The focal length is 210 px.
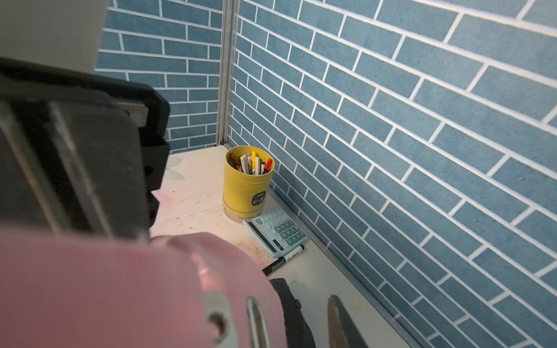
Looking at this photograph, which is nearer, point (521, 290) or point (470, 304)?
point (521, 290)

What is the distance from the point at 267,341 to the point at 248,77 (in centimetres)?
69.7

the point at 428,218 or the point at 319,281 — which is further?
the point at 319,281

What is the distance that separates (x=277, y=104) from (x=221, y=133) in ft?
1.04

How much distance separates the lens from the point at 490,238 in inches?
12.58

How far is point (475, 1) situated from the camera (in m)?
0.28

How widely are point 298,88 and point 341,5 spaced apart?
17.5 centimetres

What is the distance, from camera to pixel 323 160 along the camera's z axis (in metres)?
0.53

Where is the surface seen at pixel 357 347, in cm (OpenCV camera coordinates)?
(2.6, 5.3, 6.6)

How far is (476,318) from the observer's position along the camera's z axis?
35.4 cm

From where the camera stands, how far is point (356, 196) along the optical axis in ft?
1.59

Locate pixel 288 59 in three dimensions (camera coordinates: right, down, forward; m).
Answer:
(0.027, -0.266, 0.545)

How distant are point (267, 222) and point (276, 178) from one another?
6.63 inches

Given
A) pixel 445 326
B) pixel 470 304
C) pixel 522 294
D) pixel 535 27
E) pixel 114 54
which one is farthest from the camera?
pixel 114 54

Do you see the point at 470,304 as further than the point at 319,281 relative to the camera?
No

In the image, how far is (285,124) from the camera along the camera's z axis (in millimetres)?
604

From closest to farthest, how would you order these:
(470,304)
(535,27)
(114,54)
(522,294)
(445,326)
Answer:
(535,27) < (522,294) < (470,304) < (445,326) < (114,54)

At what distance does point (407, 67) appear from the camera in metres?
0.36

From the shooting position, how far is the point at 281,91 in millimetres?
587

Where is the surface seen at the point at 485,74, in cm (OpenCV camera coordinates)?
(28.8, -12.9, 28.8)

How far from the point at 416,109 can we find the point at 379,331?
42.3cm

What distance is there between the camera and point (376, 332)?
1.417 ft

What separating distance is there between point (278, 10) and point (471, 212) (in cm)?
56.6
